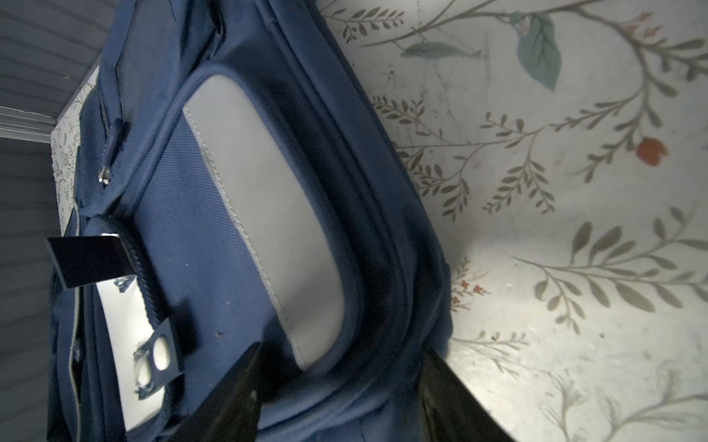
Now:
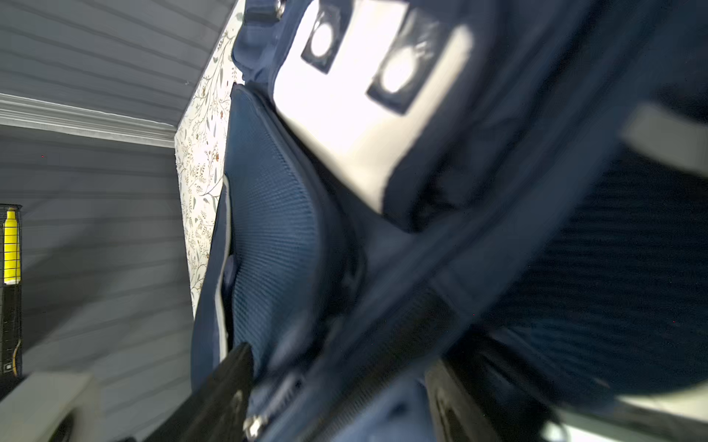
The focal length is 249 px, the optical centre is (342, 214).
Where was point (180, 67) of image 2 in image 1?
[54, 60]
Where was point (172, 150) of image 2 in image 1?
[47, 148]
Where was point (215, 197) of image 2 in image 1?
hidden
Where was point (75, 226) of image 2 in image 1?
out of view
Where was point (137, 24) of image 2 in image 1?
out of view
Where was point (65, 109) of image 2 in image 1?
out of view
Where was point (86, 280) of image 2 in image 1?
out of view
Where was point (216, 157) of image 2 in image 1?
hidden
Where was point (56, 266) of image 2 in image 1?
out of view
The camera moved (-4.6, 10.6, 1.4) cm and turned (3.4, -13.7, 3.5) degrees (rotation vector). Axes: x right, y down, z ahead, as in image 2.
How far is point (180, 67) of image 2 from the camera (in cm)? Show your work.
Match in image 1: (54, 60)
Lens distortion: small, but non-square pixels can throw off triangulation
Depth ~ 54.4 cm
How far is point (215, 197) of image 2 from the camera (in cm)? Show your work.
Match in image 1: hidden, so can't triangulate
Depth ~ 49.3 cm
